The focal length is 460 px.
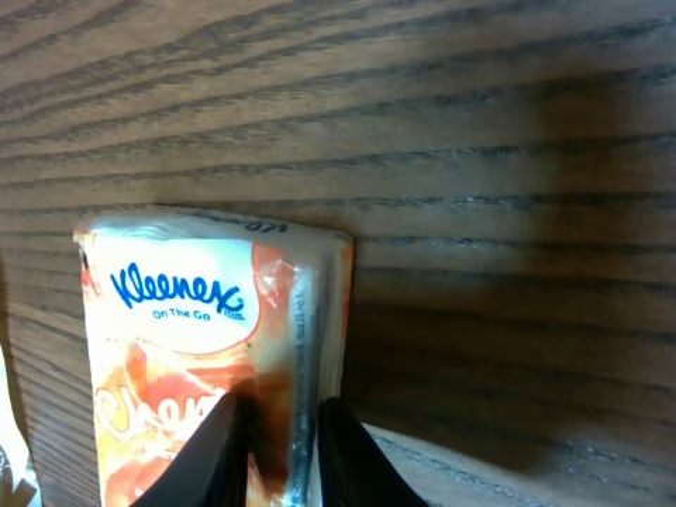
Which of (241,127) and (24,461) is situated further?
(24,461)

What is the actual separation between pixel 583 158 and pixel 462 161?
0.018 meters

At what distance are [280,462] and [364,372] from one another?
0.083ft

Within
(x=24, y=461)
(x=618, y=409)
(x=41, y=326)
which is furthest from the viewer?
(x=24, y=461)

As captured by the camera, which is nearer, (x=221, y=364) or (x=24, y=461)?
(x=221, y=364)

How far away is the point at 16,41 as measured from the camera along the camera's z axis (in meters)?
0.114

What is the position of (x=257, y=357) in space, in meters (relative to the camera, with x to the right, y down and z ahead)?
(-0.015, 0.019, 0.082)

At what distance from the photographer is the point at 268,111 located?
92 mm

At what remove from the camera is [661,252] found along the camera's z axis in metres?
0.075

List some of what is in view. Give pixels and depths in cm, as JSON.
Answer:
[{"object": "tabletop", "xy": [548, 211], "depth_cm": 7.9}, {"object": "orange Kleenex packet", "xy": [195, 324], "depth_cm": 8.4}]

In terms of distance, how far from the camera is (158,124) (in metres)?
0.103

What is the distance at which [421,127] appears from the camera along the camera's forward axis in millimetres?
82

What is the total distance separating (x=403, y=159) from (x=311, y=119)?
0.78 inches

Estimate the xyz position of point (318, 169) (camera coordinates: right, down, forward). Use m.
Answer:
(-0.004, -0.017, 0.091)

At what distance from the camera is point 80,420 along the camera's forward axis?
14.2cm

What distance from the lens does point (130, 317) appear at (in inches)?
3.51

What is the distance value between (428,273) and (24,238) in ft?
0.400

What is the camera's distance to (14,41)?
0.374 ft
